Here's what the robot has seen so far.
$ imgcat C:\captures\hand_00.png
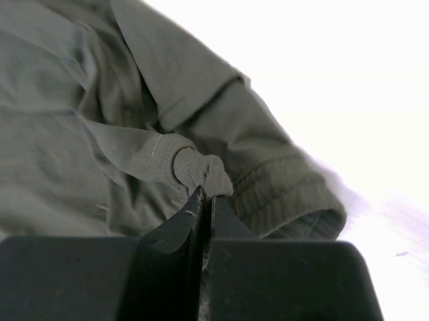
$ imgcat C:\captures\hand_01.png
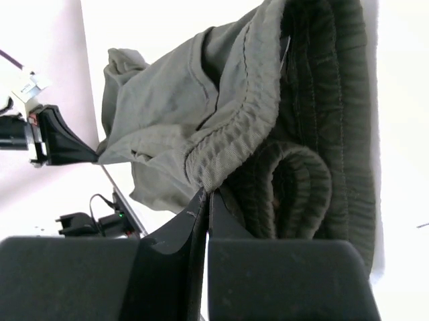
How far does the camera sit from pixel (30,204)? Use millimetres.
804 mm

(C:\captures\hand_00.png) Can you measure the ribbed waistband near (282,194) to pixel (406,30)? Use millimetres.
128 mm

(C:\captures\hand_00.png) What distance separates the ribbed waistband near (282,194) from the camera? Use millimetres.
174 mm

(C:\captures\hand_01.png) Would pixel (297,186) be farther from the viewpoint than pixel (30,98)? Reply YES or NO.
NO

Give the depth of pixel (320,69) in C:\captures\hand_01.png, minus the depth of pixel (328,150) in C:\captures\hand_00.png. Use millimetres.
-24 mm

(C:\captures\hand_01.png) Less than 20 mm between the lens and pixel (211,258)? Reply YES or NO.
NO

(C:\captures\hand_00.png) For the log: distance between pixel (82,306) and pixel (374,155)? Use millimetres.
193 mm

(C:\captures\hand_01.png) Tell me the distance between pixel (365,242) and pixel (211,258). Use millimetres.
167 mm

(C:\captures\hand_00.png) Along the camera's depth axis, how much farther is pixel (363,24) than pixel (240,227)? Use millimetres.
80 mm

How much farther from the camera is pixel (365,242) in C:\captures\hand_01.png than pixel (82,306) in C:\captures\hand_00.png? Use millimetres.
136 mm

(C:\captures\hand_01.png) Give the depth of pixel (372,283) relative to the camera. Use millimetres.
173 mm

